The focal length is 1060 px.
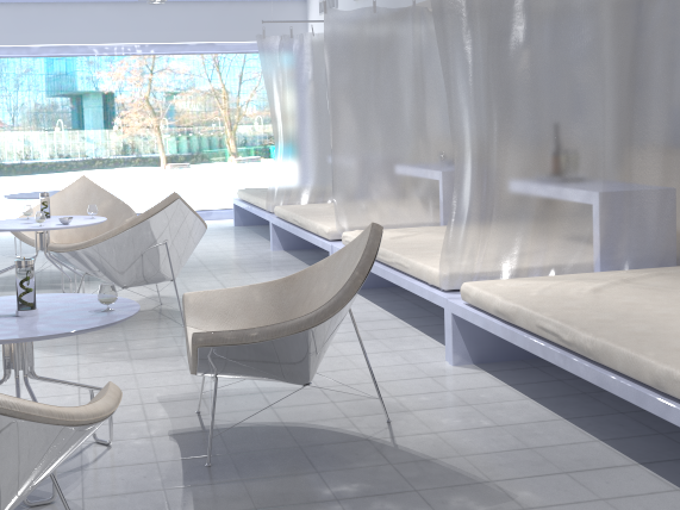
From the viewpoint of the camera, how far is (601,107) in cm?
493

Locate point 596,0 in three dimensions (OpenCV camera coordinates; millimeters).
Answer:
(1191, -1182, 4864)

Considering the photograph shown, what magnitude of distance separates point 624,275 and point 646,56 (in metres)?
1.12

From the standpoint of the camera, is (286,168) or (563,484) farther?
(286,168)

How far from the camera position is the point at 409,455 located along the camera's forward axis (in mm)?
3651

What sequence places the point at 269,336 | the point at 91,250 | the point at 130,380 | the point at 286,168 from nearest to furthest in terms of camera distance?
the point at 269,336 < the point at 130,380 < the point at 91,250 < the point at 286,168

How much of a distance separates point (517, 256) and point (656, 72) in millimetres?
1125

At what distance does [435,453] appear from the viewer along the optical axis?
3669 millimetres

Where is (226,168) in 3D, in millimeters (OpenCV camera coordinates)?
(-1463, -1117, 13587)

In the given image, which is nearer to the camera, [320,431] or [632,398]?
[632,398]

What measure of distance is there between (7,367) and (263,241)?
6.35 meters

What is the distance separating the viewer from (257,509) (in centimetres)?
320

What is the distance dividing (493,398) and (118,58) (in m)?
9.87

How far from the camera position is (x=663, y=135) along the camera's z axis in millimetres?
5057

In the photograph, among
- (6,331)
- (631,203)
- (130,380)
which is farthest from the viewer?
(631,203)

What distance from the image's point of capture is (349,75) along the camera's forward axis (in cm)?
689

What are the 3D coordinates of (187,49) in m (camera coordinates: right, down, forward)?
(-1.71, -2.30, 11.67)

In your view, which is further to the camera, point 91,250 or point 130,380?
point 91,250

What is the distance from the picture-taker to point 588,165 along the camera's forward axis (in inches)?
196

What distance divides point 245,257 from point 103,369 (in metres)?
3.79

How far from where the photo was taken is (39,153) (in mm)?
12987

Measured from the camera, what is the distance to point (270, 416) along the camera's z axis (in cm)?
416

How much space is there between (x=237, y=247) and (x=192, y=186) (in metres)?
4.23
